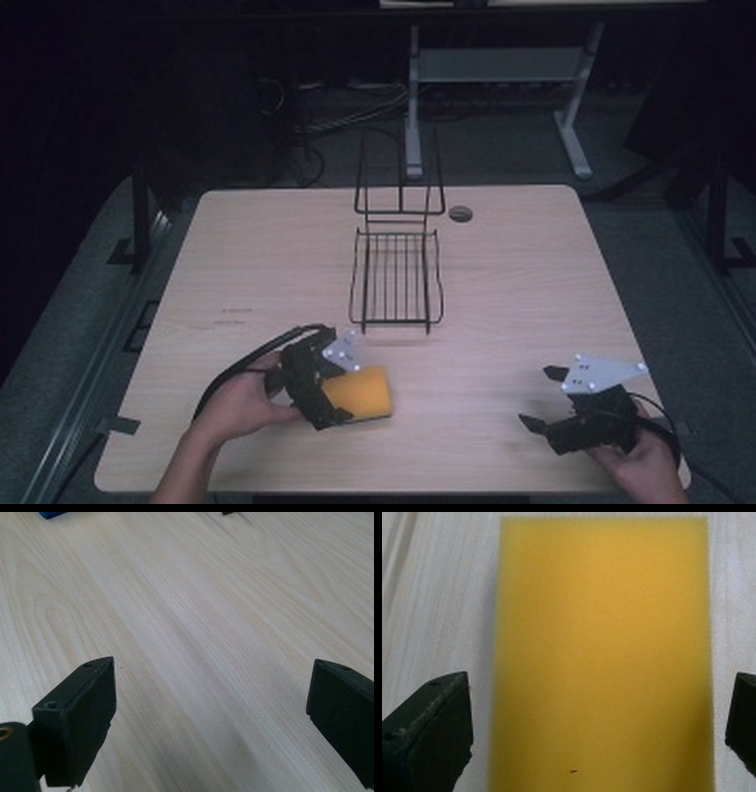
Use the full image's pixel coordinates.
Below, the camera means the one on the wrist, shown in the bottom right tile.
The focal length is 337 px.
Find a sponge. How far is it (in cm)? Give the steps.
Position in the image: (602, 685)
Edge pixels: (493, 686), (710, 686)
Span in the image = 710 − 493 = 217 px
True span ≈ 6.7 cm
Distance = focal length × true span ÷ span in the image = 337 × 6.7 ÷ 217 = 10.4 cm
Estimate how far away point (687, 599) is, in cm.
10.5
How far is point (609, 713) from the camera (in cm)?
10.2
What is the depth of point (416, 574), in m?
0.15
